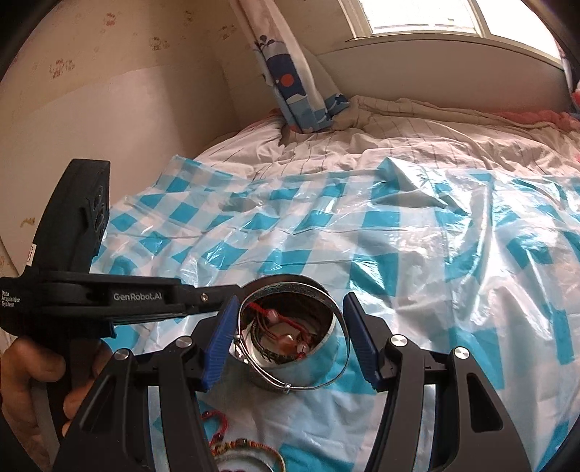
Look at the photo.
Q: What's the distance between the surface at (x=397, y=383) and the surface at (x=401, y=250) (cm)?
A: 21.4 cm
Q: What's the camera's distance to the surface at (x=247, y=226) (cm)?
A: 41.3 cm
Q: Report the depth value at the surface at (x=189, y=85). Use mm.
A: 819 mm
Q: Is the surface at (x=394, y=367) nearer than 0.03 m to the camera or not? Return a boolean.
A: false
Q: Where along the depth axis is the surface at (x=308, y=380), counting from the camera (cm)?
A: 15.1 cm
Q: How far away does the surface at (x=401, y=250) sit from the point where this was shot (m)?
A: 0.240 m
